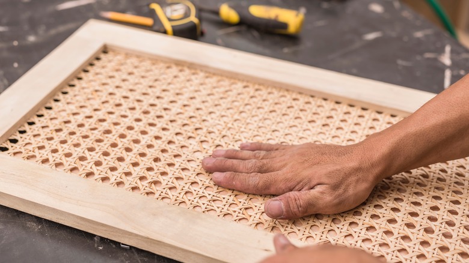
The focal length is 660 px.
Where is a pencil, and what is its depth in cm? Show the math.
Location: (127, 18)
Edges: (99, 13), (153, 22)
Span in the image = sqrt((153 - 99)^2 + (22 - 13)^2) = 55 px
Actual span ≈ 8.5 cm
Distance from the camera = focal length * actual span / span in the image = 660 * 8.5 / 55 = 102.0 cm
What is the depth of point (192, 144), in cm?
77.8
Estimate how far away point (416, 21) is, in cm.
106.9
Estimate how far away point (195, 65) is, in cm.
89.8
